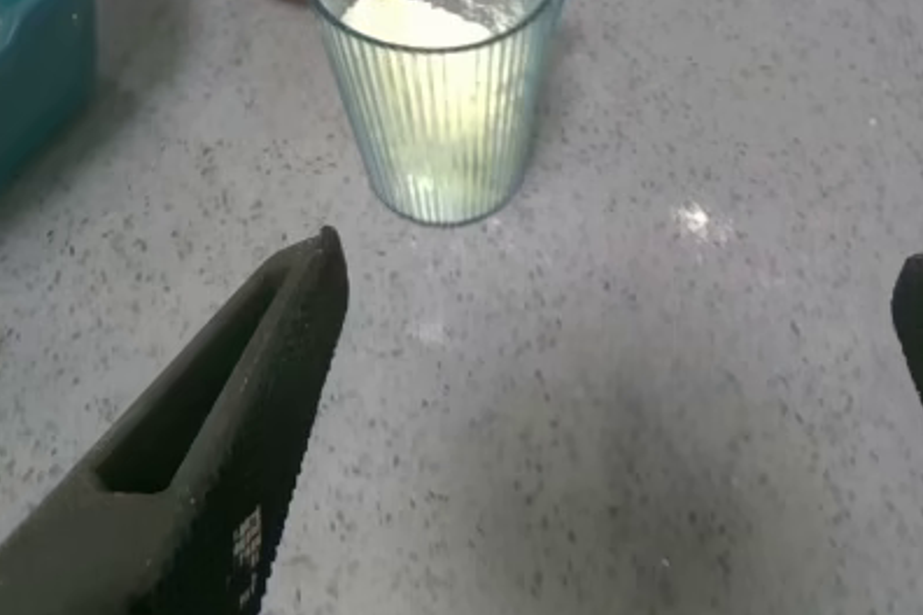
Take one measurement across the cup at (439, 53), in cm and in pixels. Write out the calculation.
Physical span ≈ 7.7 cm
Edge pixels: (319, 26), (542, 76)
Span in the image = √((542 - 319)² + (76 - 26)²) = 229 px
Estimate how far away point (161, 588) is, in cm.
6.8
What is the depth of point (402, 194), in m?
0.308
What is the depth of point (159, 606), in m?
0.067
